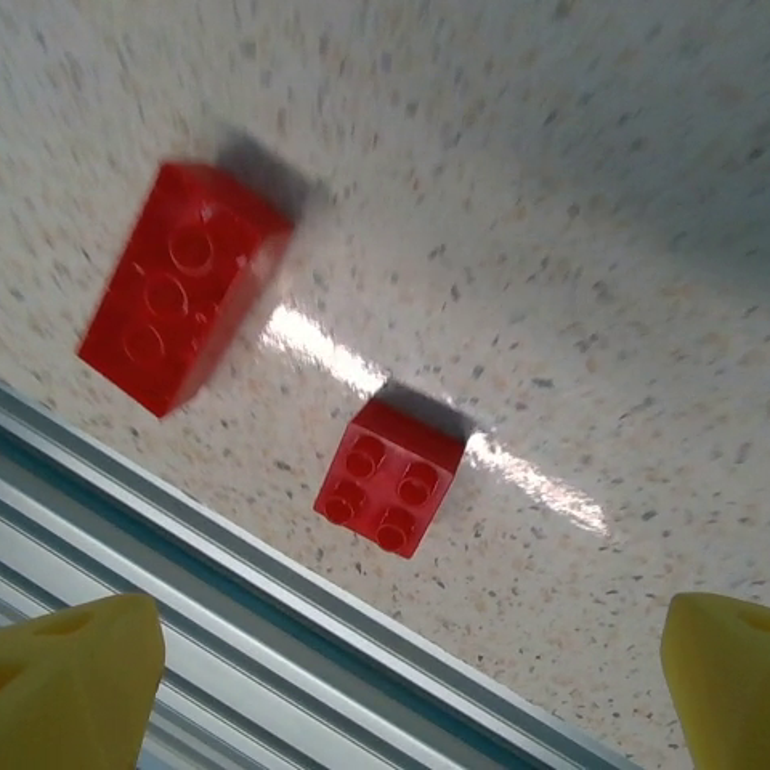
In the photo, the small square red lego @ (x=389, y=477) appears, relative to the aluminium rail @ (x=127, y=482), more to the right.
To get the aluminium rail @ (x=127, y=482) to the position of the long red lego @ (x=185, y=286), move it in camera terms 41 mm to the right, 60 mm up and 59 mm back.
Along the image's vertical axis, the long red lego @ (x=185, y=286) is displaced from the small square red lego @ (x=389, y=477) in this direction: up.
